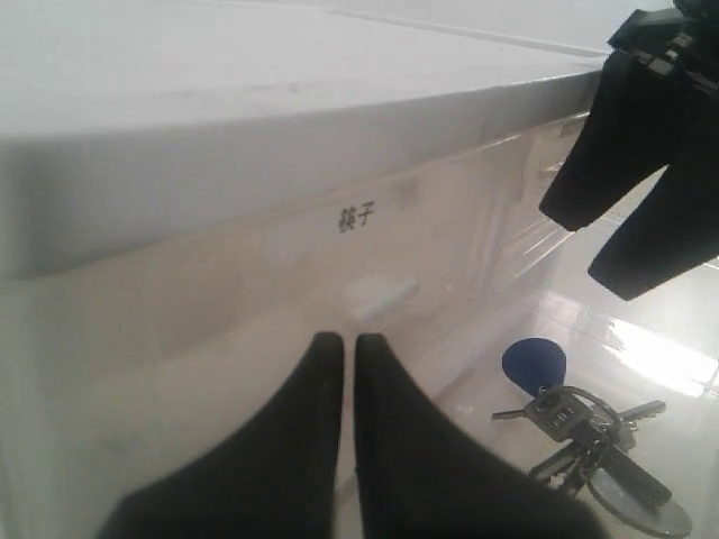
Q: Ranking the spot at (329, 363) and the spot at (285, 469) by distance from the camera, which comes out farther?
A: The spot at (329, 363)
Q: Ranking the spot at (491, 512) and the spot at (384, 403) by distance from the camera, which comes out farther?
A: The spot at (384, 403)
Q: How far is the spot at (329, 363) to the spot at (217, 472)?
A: 3.9cm
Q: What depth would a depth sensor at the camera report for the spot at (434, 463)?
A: 6.7cm
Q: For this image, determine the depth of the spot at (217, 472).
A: 6.3cm
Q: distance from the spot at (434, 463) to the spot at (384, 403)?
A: 2.0cm
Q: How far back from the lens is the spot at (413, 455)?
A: 6.9cm
